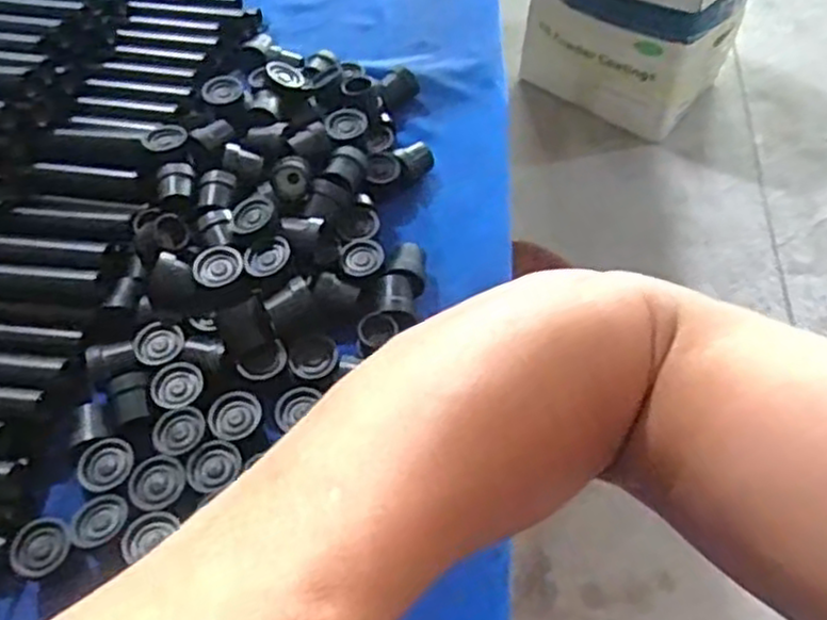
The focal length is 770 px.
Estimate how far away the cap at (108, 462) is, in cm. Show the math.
Opposite edges: (76, 464), (134, 464)
True span ~ 3.8 cm
Apparent span = 134 - 76 = 58 px
Distance from the camera = focal length * true span / apparent span = 770 * 3.8 / 58 = 50.4 cm
